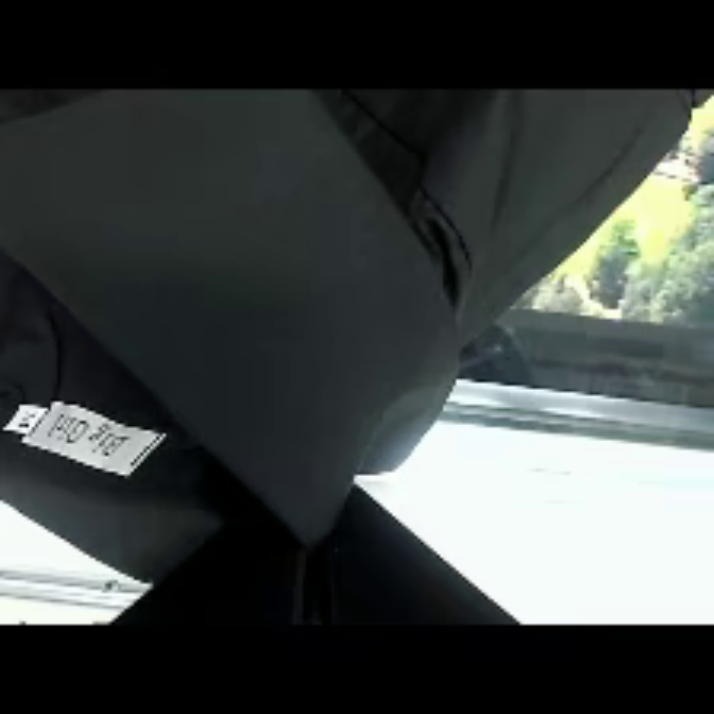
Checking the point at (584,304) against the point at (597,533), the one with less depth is the point at (584,304).
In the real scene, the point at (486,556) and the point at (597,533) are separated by 0.061 m, point to point.
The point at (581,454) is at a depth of 0.375 m.
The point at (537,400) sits 0.364 m from the camera.
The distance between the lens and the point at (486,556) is 0.409 m.
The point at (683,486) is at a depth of 0.378 m.
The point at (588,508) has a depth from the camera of 0.390 m.
